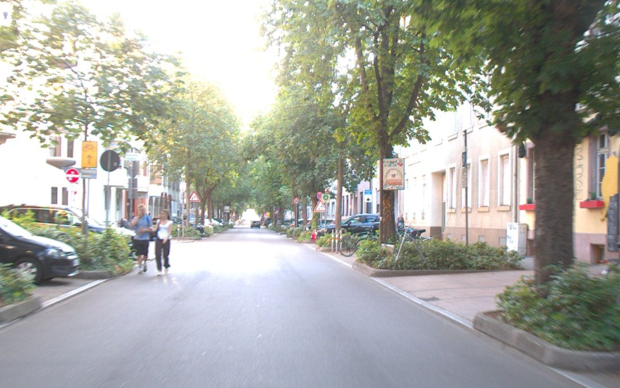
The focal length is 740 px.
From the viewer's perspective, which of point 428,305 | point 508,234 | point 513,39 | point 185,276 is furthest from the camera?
point 508,234

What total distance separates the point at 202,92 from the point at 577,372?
43.2 meters

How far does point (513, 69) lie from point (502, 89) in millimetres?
282

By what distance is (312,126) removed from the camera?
32328mm

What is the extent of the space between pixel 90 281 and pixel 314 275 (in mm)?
5909

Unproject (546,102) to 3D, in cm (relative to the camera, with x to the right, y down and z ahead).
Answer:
(304, -112, 955)

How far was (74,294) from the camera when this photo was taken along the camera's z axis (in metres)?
14.6

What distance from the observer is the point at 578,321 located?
27.8 ft

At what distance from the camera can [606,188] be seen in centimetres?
2058

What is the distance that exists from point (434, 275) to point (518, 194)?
976cm

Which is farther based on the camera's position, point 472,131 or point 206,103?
point 206,103

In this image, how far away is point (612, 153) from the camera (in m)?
20.3

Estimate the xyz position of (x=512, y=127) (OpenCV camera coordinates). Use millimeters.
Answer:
(2664, -827, 9779)

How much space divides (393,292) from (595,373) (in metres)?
8.69

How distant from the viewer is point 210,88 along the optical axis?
4877cm

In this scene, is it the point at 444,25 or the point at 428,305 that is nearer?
the point at 444,25

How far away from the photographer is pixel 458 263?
780 inches

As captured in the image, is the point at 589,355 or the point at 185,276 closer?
the point at 589,355

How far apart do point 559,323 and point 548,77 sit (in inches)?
106

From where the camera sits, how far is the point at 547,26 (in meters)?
9.57

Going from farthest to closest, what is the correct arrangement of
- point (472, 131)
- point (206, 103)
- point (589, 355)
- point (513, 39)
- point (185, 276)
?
1. point (206, 103)
2. point (472, 131)
3. point (185, 276)
4. point (513, 39)
5. point (589, 355)

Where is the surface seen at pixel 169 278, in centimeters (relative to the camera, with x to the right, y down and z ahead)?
(-353, 204, 1869)

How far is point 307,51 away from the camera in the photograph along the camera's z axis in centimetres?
1854
